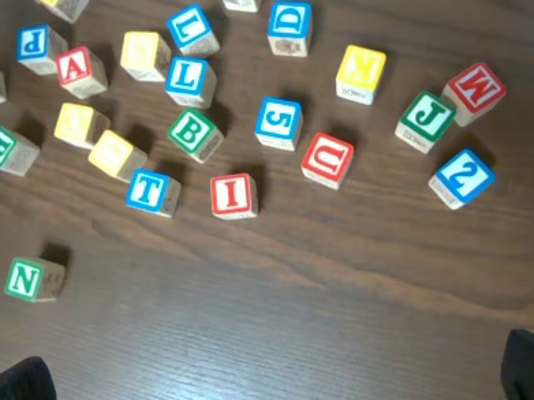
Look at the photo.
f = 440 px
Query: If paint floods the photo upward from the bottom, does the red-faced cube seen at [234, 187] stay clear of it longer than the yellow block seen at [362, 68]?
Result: no
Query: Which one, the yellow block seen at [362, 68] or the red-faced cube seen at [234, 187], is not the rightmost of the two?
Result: the red-faced cube
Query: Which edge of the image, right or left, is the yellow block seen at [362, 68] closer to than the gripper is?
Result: right
